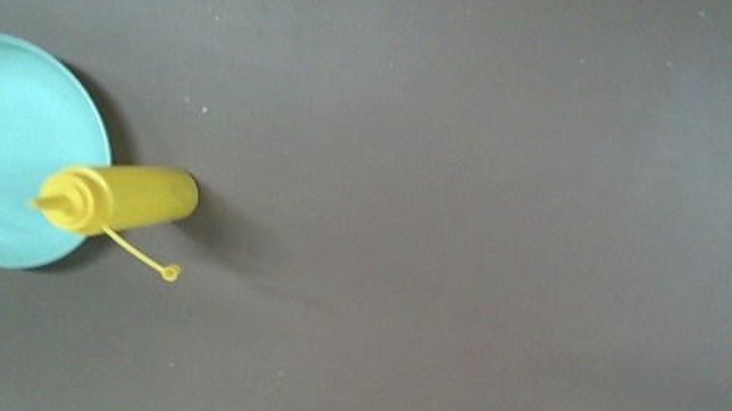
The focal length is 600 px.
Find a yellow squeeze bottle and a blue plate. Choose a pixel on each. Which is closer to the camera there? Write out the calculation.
Yellow squeeze bottle: at (89, 201), depth ≈ 39.2 cm
Blue plate: at (17, 120), depth ≈ 52.9 cm
Compare the depths: 39.2 < 52.9
Closer: yellow squeeze bottle
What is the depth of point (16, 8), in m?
0.514
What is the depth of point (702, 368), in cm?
53.6
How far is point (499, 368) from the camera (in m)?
0.547
